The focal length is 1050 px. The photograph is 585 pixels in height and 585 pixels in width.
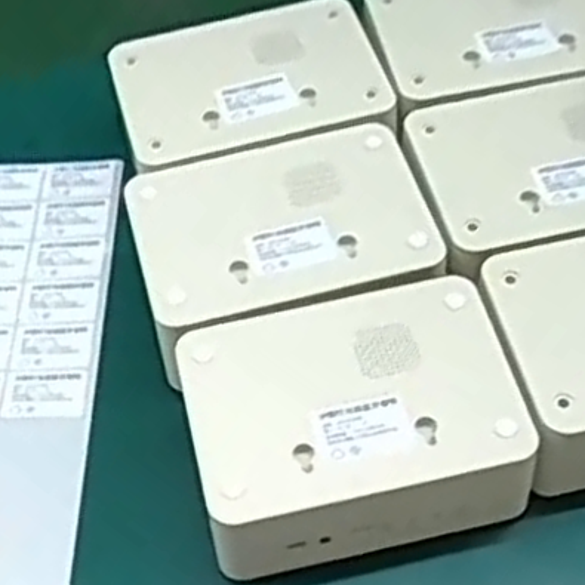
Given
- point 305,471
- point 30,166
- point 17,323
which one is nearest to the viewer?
point 305,471

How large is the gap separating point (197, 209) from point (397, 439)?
158 millimetres

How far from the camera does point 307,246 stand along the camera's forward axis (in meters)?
0.495

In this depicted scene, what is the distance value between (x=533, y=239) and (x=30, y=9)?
350mm

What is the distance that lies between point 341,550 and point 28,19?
0.395 m

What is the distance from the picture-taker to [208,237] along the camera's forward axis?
50.0 centimetres

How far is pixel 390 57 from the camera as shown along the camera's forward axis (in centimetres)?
57.1

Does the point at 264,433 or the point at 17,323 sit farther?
the point at 17,323

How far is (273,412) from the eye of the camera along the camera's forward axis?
1.421 ft

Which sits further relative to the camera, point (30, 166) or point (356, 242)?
point (30, 166)

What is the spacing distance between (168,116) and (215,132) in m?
0.026

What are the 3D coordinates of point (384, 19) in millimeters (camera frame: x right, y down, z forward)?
(49, -143, 593)

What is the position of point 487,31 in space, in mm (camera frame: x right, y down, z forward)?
(103, -134, 581)

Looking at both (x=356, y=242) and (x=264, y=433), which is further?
(x=356, y=242)

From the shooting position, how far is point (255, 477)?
41.7 centimetres

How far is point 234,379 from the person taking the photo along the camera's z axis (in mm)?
443

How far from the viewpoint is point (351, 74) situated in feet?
1.877

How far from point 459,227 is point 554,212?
0.045 m

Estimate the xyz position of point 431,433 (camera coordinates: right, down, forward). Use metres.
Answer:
(0.058, 0.058, 0.428)

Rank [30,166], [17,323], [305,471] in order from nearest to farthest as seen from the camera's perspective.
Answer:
1. [305,471]
2. [17,323]
3. [30,166]

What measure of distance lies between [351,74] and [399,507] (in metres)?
0.250

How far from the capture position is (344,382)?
1.454 feet

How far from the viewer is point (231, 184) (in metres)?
0.521
